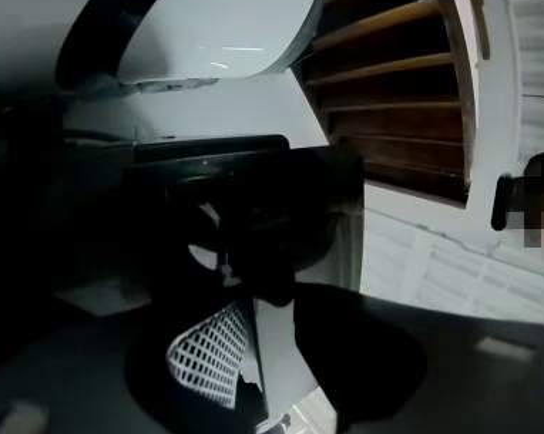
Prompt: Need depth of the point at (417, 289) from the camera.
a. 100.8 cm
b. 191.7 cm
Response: b

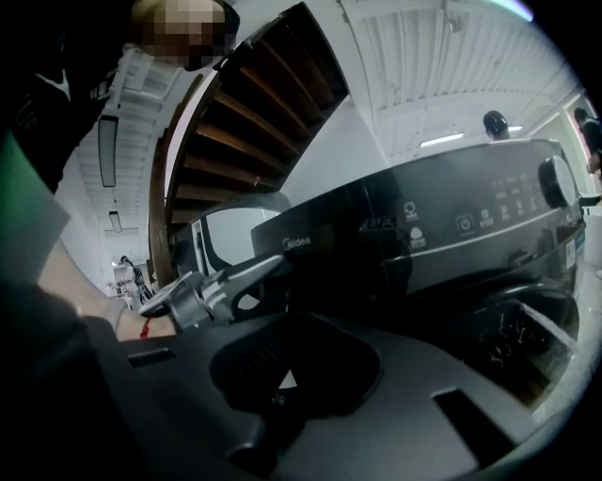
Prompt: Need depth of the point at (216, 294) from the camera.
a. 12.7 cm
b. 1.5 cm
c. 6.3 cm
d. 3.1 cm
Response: a

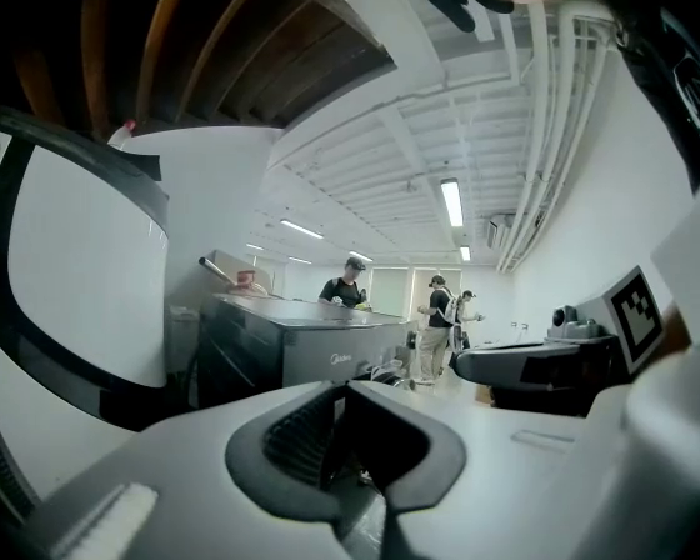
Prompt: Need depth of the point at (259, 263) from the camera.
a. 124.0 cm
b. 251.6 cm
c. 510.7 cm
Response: c

